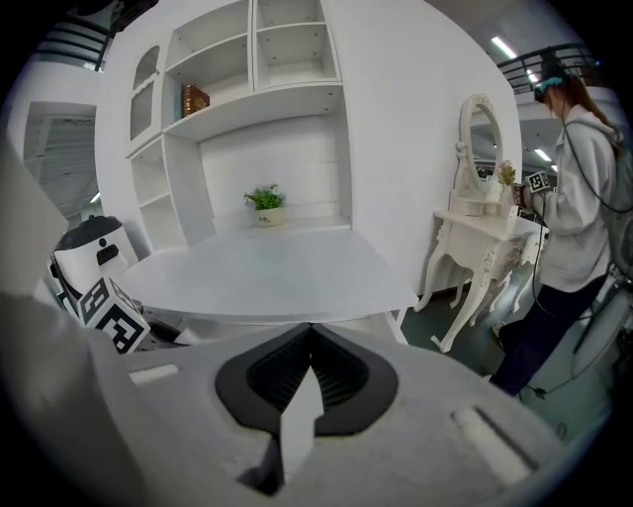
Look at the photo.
Point (275, 267) appears at a camera distance of 34.1 centimeters.
The z-distance from the camera to point (205, 234) is 65.3 centimeters.
The distance from the camera to point (310, 379) is 21.5 centimeters.
Checking point (187, 302) against point (342, 239), the one with less depth is point (187, 302).
Point (179, 187) lies at a distance from point (383, 142) of about 94.6 centimeters.
The distance between the lens and point (383, 142) is 59.3 centimeters.
